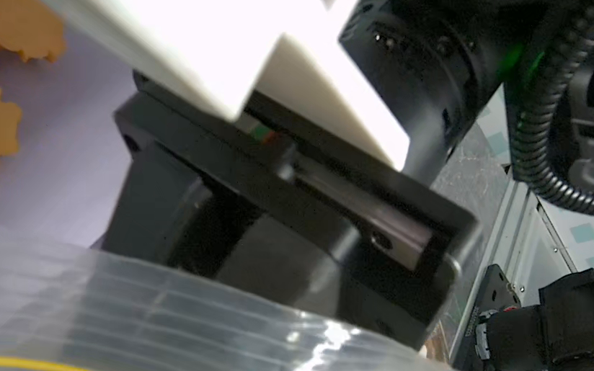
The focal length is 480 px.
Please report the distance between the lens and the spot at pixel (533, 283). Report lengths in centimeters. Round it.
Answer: 64 centimeters.
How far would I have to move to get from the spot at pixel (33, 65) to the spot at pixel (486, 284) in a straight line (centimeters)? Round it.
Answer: 47 centimeters.
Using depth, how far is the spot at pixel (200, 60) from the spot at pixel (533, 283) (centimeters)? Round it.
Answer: 68 centimeters.
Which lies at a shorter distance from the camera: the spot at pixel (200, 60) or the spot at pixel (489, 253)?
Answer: The spot at pixel (200, 60).
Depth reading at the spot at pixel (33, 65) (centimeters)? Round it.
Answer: 29 centimeters.
